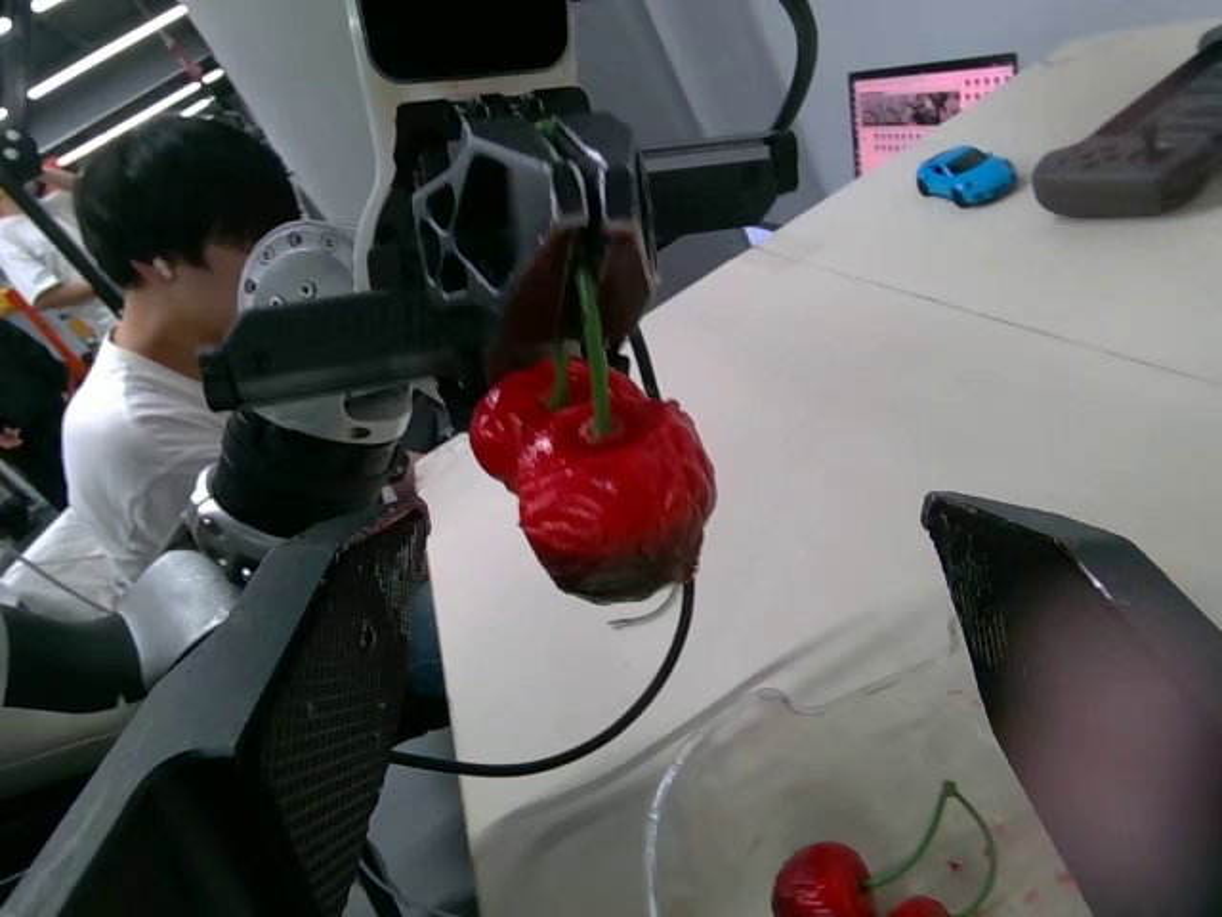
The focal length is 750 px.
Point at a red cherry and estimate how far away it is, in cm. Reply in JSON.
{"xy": [821, 883], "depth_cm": 22.6}
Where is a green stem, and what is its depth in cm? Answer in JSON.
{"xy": [587, 291], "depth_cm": 9.1}
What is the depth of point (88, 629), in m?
0.28
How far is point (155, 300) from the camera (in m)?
0.83
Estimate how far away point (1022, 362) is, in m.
0.41
